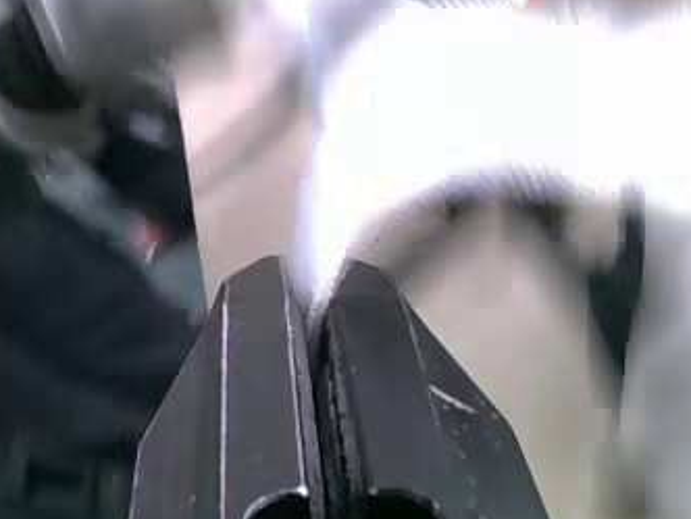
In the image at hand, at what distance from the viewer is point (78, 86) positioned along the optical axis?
0.920 ft

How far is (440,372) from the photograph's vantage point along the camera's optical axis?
0.241 feet

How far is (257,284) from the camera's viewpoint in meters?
0.081

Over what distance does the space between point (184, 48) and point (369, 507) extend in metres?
0.232

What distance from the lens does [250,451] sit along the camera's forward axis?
6.4cm

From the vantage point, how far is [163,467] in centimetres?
6.4

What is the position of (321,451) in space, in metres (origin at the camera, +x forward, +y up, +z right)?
(0.072, -0.017, -0.002)

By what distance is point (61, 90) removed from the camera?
11.12 inches

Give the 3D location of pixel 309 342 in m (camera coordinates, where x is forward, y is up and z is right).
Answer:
(0.080, -0.008, -0.004)

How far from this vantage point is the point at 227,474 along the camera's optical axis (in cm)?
6.2

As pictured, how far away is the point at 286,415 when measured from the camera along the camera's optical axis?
0.067 m

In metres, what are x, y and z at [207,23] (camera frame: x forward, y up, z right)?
(0.260, 0.077, -0.046)

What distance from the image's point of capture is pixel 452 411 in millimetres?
70
